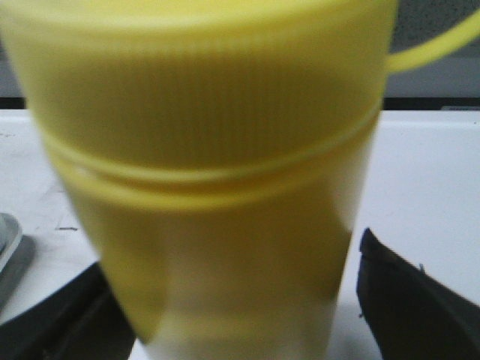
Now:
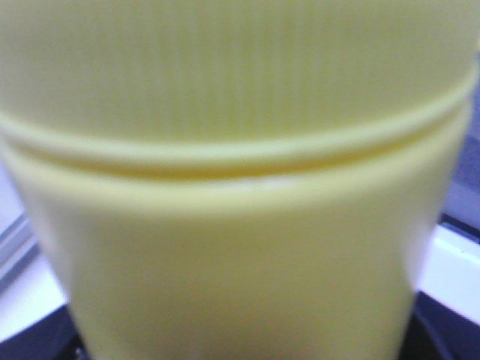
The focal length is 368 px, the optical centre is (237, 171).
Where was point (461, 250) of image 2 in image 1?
[475, 124]
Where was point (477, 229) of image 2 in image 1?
out of view
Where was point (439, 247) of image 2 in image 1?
[450, 130]
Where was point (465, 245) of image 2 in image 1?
[477, 118]
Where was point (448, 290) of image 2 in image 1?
[478, 164]
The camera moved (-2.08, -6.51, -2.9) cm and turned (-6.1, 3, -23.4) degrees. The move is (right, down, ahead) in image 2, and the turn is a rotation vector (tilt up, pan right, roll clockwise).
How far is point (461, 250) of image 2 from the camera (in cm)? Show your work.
Match in image 1: (475, 124)
Lens distortion: small
With the camera's turn undone = (475, 124) rotated by (6.1, -3, 23.4) degrees = (457, 180)
Parallax in y = 180 - 250 = -70 px
Pixels from centre = 180 - 171 = 9 px
Depth = (focal length * move down - pixels from centre * move ahead) / parallax = (368 * (-6.51) - 9 * (-2.9)) / (-70) = (-2395.68 - (-26.1)) / (-70) = -2369.58 / (-70) = 33.9 cm
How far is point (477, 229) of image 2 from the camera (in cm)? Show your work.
Match in image 1: out of view, so can't triangulate
Depth by eye ≈ 34.5 cm
